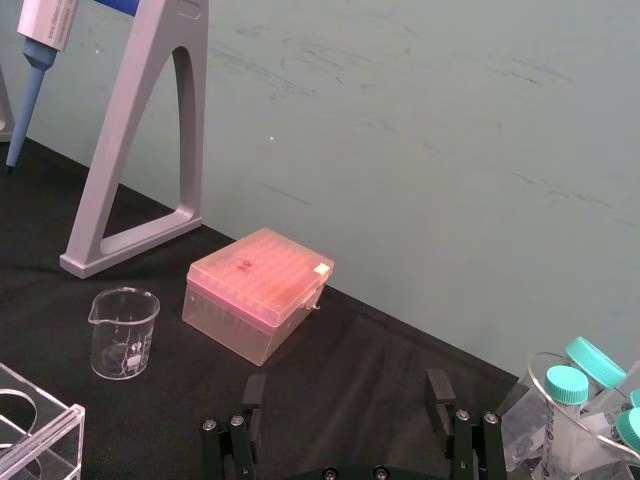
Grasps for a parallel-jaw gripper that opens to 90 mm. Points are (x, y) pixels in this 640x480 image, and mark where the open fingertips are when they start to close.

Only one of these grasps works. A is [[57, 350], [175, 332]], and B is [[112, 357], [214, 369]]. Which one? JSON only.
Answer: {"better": "A", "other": "finger_hits_object"}

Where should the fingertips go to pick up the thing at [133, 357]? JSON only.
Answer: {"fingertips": [[69, 337], [171, 339]]}

